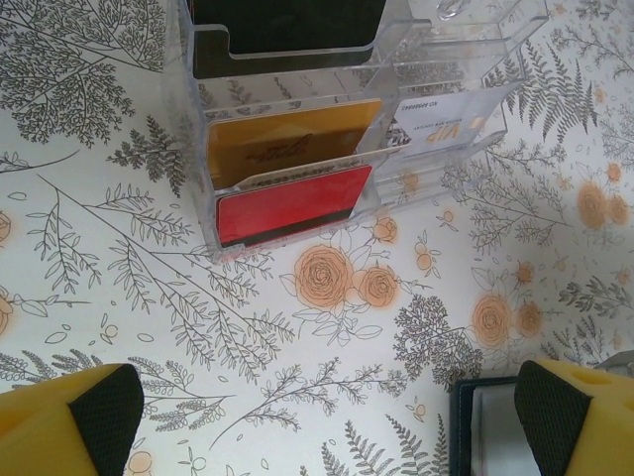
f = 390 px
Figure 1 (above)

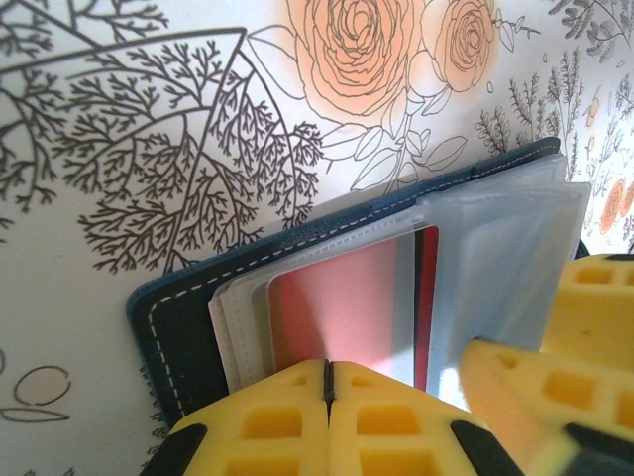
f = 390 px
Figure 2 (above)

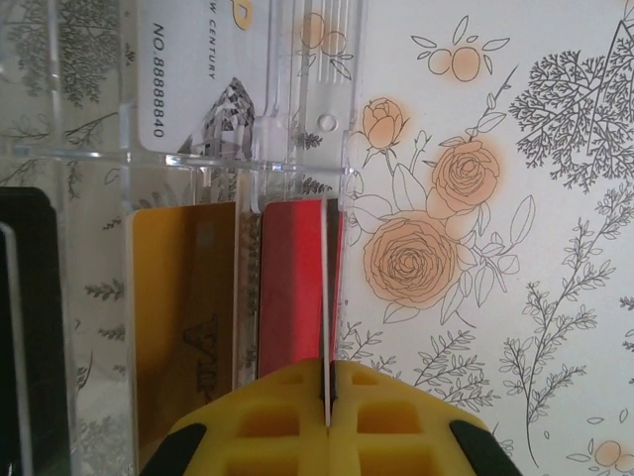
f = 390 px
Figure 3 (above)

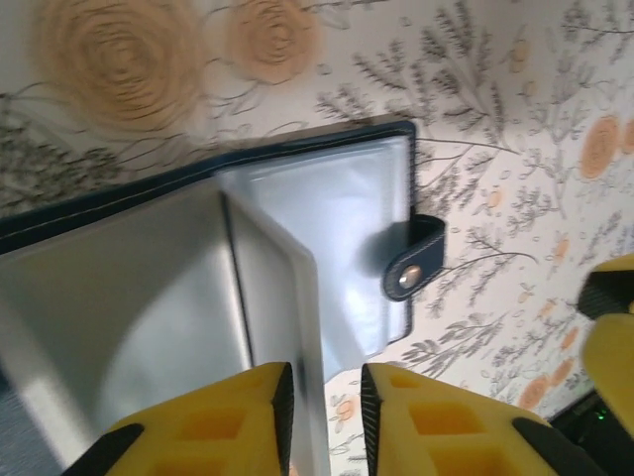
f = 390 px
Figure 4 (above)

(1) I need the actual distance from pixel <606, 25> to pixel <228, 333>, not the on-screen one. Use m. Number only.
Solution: 0.237
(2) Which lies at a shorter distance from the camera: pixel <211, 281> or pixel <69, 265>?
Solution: pixel <69, 265>
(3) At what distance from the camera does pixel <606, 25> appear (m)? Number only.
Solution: 0.197
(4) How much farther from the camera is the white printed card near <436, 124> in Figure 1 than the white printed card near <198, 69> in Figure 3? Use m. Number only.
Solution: 0.131
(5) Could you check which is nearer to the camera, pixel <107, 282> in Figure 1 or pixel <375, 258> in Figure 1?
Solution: pixel <107, 282> in Figure 1
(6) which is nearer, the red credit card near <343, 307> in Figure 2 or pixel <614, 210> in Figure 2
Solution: red credit card near <343, 307> in Figure 2
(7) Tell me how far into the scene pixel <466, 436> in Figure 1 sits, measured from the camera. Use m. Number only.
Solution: 0.265
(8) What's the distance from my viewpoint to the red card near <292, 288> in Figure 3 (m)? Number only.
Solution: 0.120
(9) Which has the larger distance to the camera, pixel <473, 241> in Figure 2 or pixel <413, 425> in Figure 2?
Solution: pixel <473, 241> in Figure 2
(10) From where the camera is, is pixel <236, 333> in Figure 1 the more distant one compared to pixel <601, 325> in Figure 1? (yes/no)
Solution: no
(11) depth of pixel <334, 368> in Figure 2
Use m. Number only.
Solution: 0.085
